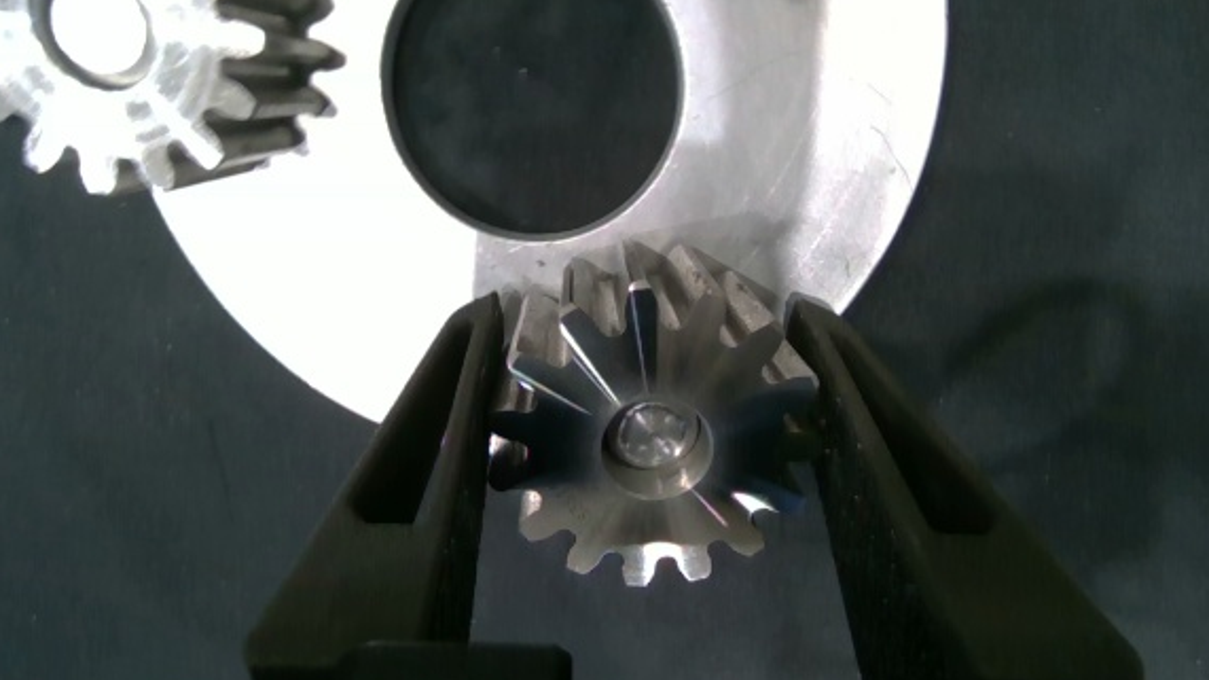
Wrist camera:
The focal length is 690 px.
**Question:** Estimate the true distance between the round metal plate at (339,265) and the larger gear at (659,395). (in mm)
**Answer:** 67 millimeters

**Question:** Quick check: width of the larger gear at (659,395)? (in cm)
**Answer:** 4.3 centimeters

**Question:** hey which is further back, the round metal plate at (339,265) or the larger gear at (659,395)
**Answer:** the round metal plate

